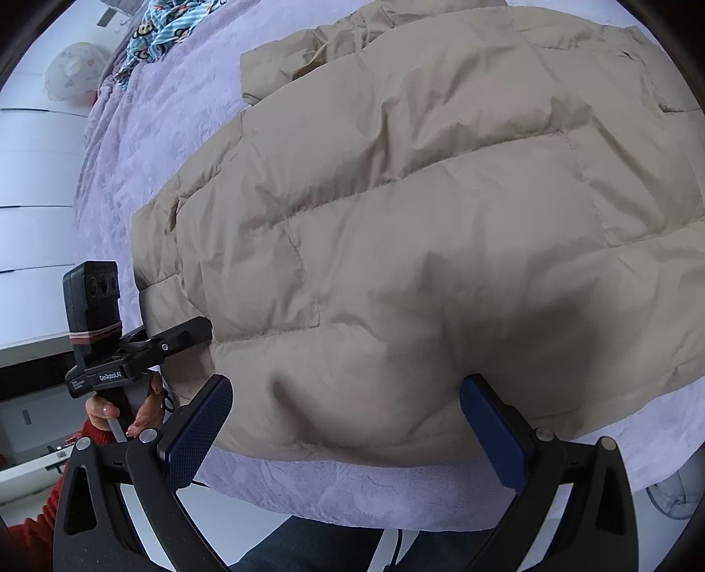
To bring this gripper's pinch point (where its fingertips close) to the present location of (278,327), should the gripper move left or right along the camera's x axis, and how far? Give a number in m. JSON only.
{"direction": "left", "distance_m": 0.037}

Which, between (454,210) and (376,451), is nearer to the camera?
(454,210)

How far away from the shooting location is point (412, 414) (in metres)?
0.118

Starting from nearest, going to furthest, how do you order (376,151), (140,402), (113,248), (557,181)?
(557,181)
(376,151)
(140,402)
(113,248)

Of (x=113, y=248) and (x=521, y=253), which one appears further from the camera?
(x=113, y=248)

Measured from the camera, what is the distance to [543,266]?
8.5cm

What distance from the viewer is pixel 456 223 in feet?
0.330

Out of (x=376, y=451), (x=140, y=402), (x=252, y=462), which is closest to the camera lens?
(x=376, y=451)

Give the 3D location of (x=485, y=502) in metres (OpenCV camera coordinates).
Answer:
(0.087, 0.125, 0.117)

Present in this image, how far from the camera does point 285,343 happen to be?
14.1 cm

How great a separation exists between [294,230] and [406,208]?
0.185ft

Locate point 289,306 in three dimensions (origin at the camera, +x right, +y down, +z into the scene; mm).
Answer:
(-28, 3, 135)

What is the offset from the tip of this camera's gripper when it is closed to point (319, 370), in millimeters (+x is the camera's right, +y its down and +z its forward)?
(-13, -3, 0)

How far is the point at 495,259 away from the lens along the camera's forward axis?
9.2 cm

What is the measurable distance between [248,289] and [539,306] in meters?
0.140

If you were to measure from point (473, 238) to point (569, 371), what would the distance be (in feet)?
0.245

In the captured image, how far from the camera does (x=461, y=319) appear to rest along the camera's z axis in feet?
0.335

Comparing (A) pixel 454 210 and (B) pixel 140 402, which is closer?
(A) pixel 454 210

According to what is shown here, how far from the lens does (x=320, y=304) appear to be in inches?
4.99

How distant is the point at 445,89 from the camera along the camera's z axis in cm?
9.2

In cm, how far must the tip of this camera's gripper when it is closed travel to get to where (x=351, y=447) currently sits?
4.7

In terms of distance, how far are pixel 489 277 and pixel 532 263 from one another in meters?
0.020

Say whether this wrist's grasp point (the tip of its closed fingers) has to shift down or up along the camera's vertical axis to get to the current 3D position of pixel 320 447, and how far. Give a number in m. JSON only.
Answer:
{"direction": "down", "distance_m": 0.051}

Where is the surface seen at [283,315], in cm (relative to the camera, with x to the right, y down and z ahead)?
(-3.2, 0.7, 13.8)

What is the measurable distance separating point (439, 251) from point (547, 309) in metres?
0.052

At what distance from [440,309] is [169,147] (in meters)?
0.410

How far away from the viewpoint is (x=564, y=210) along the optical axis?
0.080m
